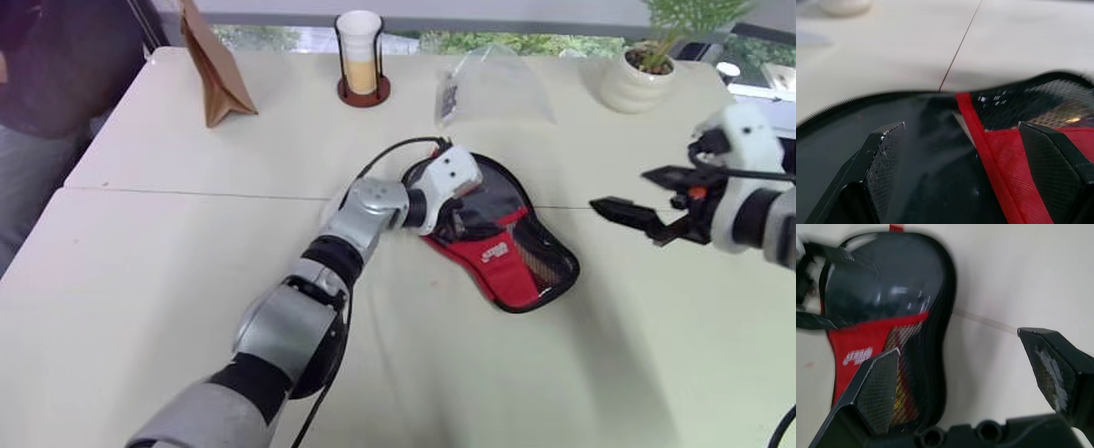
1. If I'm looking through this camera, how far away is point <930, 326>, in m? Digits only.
0.217
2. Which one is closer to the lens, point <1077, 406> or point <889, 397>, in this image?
point <1077, 406>
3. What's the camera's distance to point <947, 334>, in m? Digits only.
0.226
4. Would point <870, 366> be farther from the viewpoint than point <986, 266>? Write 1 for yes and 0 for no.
0
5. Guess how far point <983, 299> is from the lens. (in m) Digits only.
0.241
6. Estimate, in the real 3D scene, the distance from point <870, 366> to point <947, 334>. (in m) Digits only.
0.156
